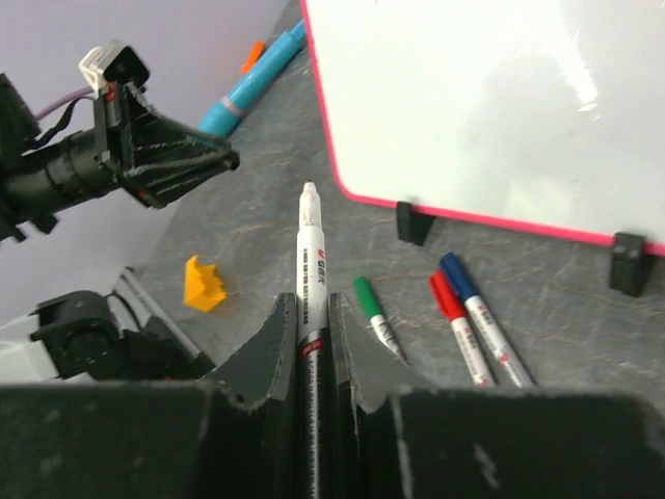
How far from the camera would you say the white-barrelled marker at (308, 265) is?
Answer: Roughly 150 millimeters from the viewpoint.
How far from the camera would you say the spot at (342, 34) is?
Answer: Roughly 335 millimeters from the viewpoint.
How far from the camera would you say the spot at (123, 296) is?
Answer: Roughly 729 millimeters from the viewpoint.
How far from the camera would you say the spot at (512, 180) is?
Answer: Roughly 272 millimeters from the viewpoint.
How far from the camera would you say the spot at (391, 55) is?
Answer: Roughly 304 millimeters from the viewpoint.
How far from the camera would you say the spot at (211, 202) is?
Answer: Roughly 653 millimeters from the viewpoint.
